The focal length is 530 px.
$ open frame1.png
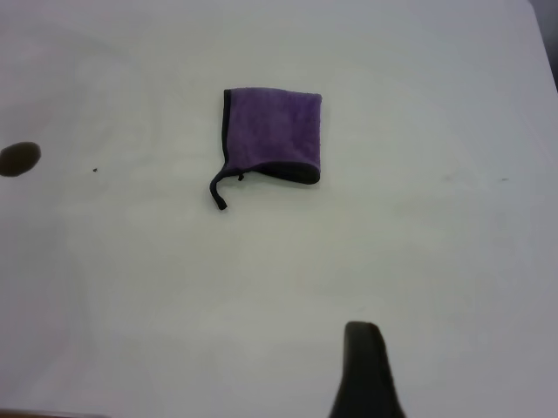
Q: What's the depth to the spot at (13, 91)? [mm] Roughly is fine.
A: 619
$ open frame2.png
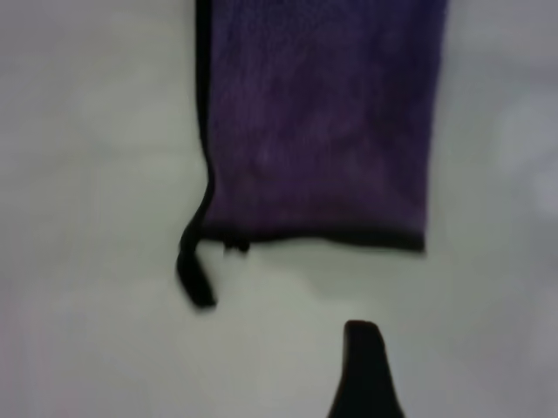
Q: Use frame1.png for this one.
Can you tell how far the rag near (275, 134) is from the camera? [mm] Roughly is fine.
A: 579
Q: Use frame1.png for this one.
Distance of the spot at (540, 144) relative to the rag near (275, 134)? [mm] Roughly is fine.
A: 294
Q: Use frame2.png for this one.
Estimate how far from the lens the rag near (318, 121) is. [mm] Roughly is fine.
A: 247
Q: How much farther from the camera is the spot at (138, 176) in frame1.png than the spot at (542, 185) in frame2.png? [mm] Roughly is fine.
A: 306
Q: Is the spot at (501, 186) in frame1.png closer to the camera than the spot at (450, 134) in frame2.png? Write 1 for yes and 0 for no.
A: 0
